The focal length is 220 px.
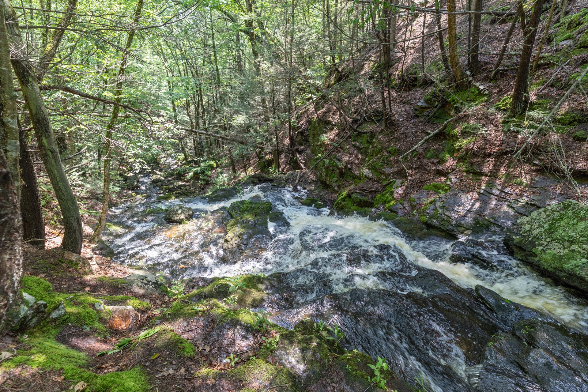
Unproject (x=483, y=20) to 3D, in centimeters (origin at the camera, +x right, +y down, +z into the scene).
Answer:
(684, -634, 805)

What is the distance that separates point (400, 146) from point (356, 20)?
6.04 meters

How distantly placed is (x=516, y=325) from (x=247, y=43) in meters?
23.1

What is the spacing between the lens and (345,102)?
1071cm

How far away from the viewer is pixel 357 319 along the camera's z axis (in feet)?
12.6

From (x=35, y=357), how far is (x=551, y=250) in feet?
23.9

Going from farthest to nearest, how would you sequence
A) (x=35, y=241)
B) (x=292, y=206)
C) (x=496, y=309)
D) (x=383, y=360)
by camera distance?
(x=292, y=206)
(x=35, y=241)
(x=496, y=309)
(x=383, y=360)

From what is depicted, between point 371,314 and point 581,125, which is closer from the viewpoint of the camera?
point 371,314

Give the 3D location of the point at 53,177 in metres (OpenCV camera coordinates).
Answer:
(-4.73, -0.36, 4.39)

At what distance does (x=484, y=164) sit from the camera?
6137 mm

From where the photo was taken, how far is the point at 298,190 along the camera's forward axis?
40.4 ft

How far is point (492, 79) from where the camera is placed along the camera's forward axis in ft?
22.5

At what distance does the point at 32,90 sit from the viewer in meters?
3.89

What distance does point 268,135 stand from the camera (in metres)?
14.0

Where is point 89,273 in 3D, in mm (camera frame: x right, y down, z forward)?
(-4306, 1629, 4703)

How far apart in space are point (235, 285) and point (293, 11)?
19.7 ft

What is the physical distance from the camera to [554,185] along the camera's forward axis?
4.93m

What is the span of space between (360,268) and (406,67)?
9716 millimetres

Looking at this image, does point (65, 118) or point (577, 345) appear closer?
point (577, 345)

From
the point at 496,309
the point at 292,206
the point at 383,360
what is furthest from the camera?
the point at 292,206

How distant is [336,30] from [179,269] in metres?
11.1

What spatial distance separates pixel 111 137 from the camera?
19.9 feet

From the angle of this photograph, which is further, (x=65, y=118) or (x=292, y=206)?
(x=292, y=206)
